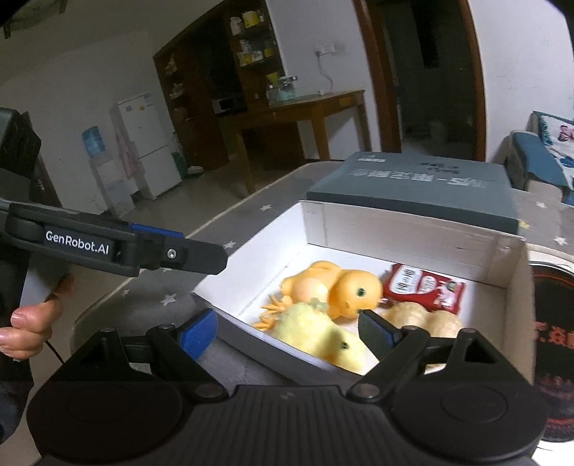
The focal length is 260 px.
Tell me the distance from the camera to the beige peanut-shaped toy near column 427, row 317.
180 mm

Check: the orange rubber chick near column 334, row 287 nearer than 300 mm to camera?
yes

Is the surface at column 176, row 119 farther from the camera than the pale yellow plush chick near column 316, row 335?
yes

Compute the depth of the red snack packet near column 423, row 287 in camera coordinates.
222 mm

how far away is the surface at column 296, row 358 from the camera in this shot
160 mm

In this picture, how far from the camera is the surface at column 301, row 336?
179 mm

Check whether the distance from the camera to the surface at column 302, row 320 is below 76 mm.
no

